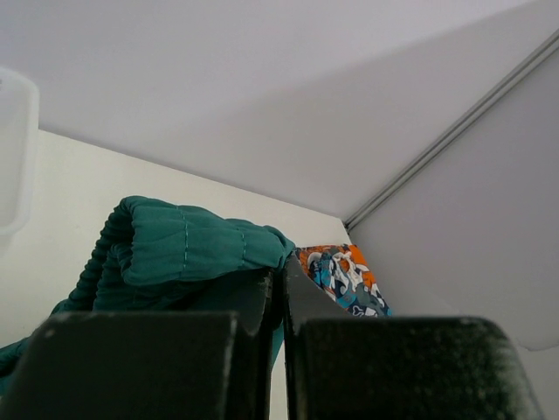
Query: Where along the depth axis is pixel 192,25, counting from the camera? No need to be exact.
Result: I'd estimate 60 cm.
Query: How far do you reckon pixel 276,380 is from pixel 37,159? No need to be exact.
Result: Best guess: 71 cm.
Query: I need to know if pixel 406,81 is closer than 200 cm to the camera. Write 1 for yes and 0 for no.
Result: 1
